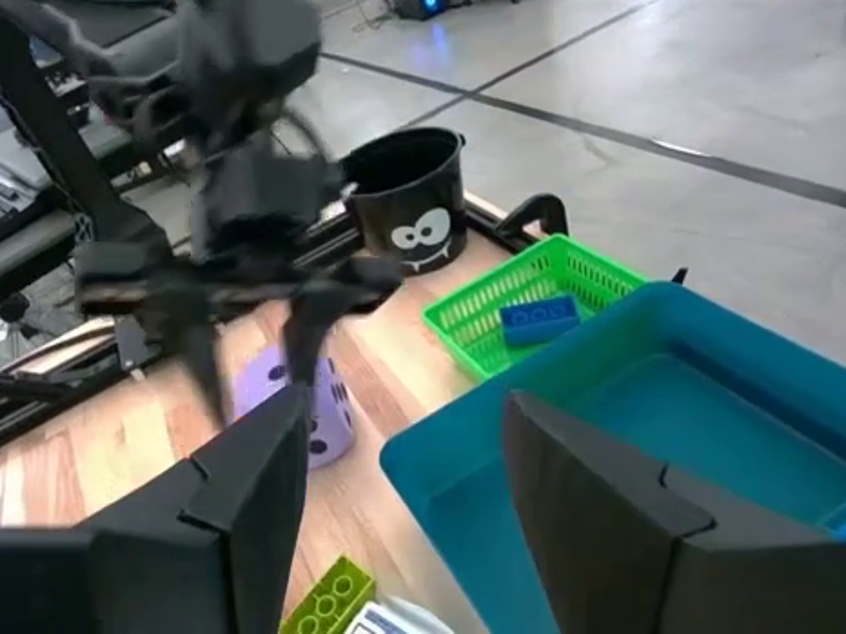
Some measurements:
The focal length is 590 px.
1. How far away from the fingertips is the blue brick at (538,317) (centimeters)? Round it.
roughly 41 centimeters
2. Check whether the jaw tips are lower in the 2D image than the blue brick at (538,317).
yes
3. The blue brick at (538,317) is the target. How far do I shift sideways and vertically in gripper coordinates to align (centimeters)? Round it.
right by 14 centimeters, down by 12 centimeters
